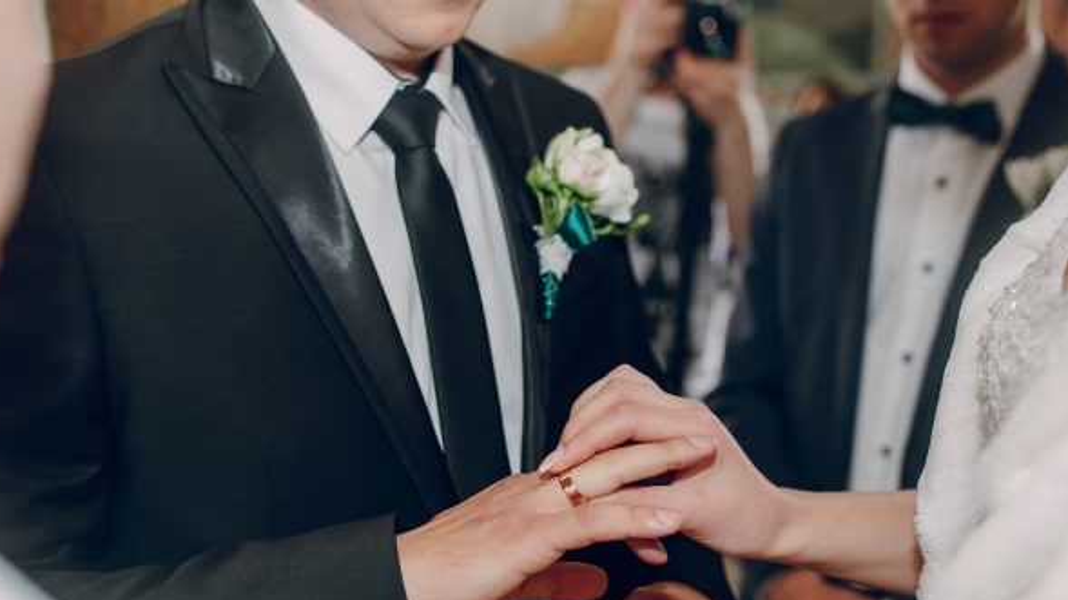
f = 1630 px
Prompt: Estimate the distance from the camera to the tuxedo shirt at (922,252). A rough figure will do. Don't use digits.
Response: one hundred fifty-four centimetres

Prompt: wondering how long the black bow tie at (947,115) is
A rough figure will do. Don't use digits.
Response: eleven centimetres

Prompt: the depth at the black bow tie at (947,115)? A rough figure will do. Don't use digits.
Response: one hundred fifty-four centimetres

